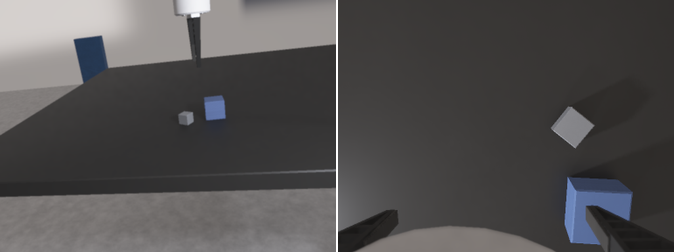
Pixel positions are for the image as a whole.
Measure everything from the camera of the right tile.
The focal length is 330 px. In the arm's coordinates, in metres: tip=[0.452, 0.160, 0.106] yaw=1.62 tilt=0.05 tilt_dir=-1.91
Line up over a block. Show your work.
Block: pixel (572, 127)
Where the gripper would land: (507, 161)
Offset right in the picture ≈ 0.051 m
Offset up in the picture ≈ 0.030 m
Picture right, in the arm's axes = (cos(yaw), sin(yaw)) = (cos(1.62), sin(1.62)) = (-0.049, 0.999)
Picture up, in the arm's axes = (-sin(yaw), cos(yaw)) = (-0.999, -0.049)
Move = offset right × picture right + offset up × picture up = 0.051 × (-0.049, 0.999) + 0.030 × (-0.999, -0.049) = (-0.032, 0.049) m
New position = tip + move = (0.452, 0.160) + (-0.032, 0.049) = (0.420, 0.209) m
Length of the move = √((-0.032)² + 0.049²) = 0.059 m
Lined up before the move (within 0.02 m)? 0.059 ≥ 0.02, so no
